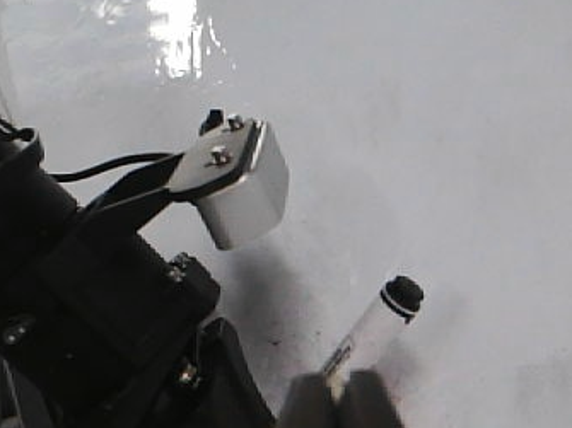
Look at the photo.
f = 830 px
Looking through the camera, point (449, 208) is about 14.0 inches away.
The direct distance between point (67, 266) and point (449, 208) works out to 6.4 inches.
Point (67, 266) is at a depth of 10.9 inches.
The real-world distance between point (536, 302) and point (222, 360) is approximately 4.8 inches.
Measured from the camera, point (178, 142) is 18.9 inches away.
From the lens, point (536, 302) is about 12.4 inches away.
